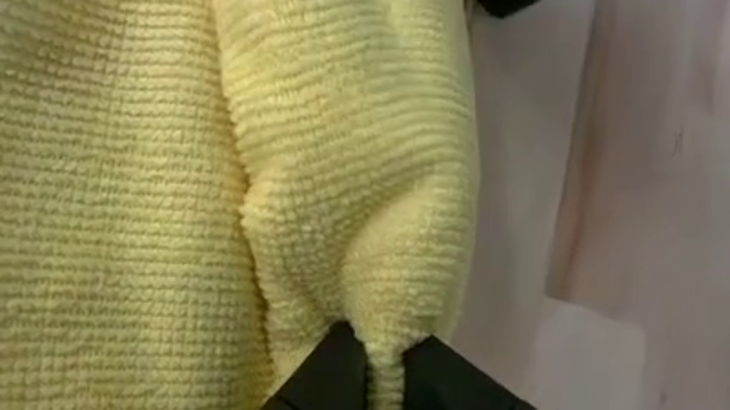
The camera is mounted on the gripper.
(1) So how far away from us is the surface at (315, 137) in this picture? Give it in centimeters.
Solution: 10.2 centimeters
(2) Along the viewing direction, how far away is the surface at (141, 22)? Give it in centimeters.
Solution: 10.3 centimeters
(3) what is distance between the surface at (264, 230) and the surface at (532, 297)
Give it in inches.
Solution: 2.9 inches
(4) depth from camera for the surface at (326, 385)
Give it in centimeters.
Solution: 7.7 centimeters
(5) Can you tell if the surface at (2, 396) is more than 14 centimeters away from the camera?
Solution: no
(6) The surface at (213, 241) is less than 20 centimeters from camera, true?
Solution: yes
